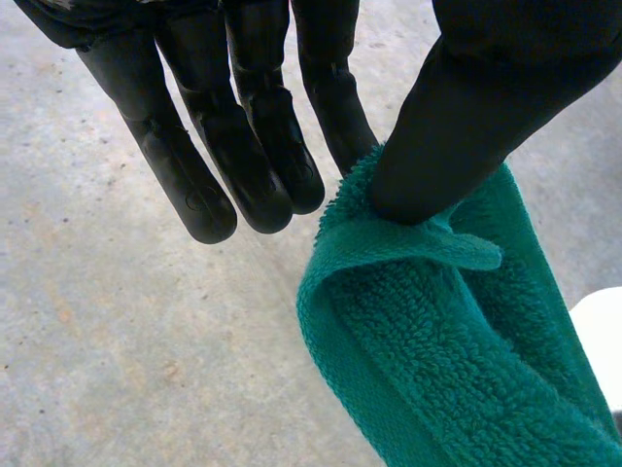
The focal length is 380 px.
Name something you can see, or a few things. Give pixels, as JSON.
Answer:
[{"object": "towel", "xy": [436, 331]}]

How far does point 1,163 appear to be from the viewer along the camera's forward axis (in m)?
0.689

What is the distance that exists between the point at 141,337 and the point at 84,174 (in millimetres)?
327

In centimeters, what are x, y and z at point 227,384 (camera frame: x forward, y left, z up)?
(69.6, 15.4, -27.1)

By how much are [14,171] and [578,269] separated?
1263mm

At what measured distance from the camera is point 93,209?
27.96 inches

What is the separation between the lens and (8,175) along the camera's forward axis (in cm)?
68.7

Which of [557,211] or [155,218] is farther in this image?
[557,211]

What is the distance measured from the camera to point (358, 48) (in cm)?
95.3

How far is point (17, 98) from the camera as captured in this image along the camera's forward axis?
723 mm

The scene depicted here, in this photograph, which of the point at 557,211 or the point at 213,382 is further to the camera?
the point at 557,211

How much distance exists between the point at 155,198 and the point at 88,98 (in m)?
0.247

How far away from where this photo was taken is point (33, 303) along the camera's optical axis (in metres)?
0.650

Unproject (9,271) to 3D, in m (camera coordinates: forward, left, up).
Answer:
(0.652, 0.522, -0.061)

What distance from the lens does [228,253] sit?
75.3 centimetres

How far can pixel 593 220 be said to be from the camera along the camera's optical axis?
39.69 inches

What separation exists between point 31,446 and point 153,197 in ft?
1.488
